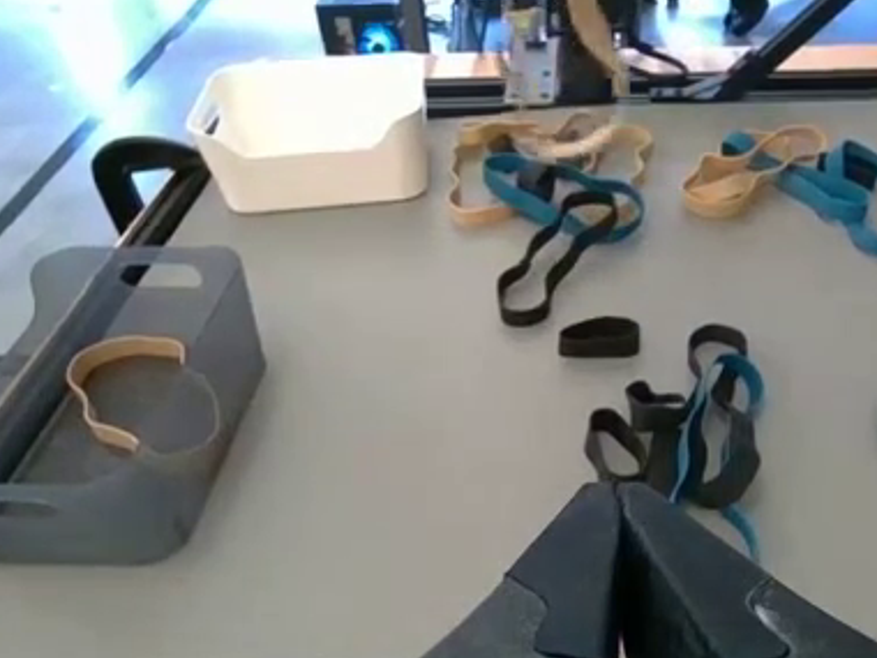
Please compute the straight-line distance between the white basket at (303, 125) and the dark grey basket at (42, 497). In centimetres, please.
The Euclidean distance from the white basket at (303, 125) to the dark grey basket at (42, 497) measures 49.4 centimeters.

Check which of the dark grey basket at (42, 497) and the white basket at (303, 125) is farther from the camera.
Of the dark grey basket at (42, 497) and the white basket at (303, 125), the one farther from the camera is the white basket.

I'm curious how wide the white basket at (303, 125) is. In centimetres, please.
From the image, the width of the white basket at (303, 125) is estimated at 18.6 centimeters.

